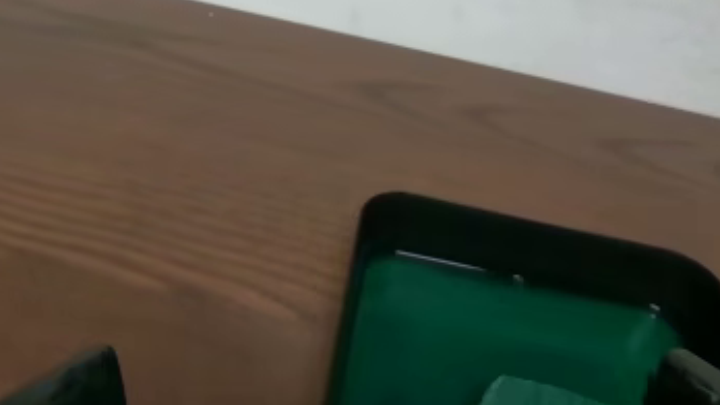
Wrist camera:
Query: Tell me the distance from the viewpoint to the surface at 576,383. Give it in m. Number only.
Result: 0.322
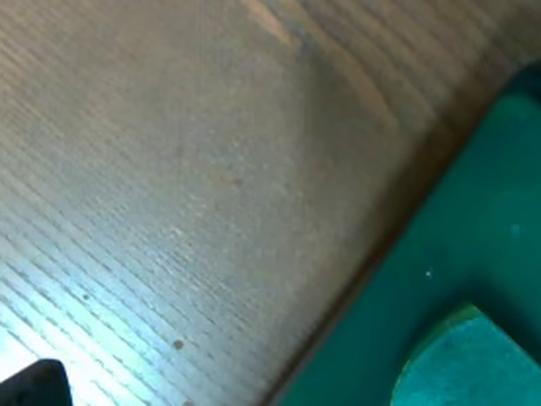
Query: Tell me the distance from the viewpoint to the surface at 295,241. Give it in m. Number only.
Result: 0.289
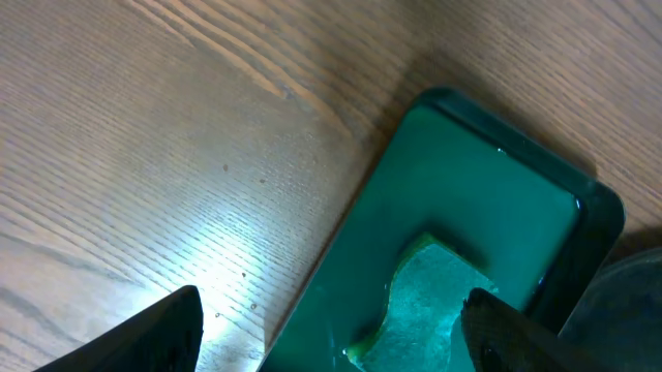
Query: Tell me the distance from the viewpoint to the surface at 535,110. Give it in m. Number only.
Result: 0.278
